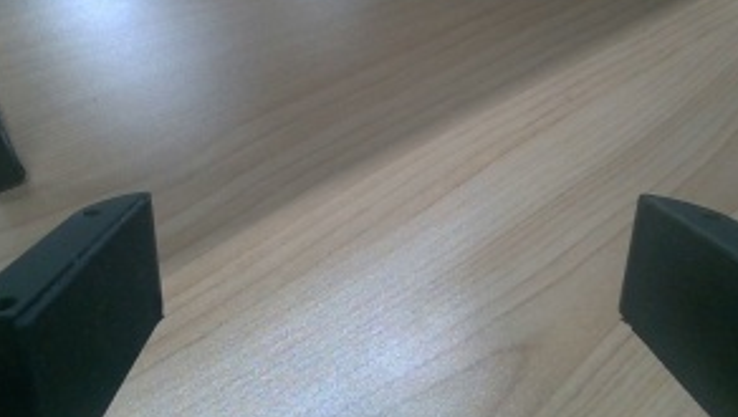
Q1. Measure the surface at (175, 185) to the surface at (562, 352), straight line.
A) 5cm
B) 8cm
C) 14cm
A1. C)

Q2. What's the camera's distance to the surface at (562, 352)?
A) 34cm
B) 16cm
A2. B)

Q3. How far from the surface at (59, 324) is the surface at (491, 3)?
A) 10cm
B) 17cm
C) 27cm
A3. C)

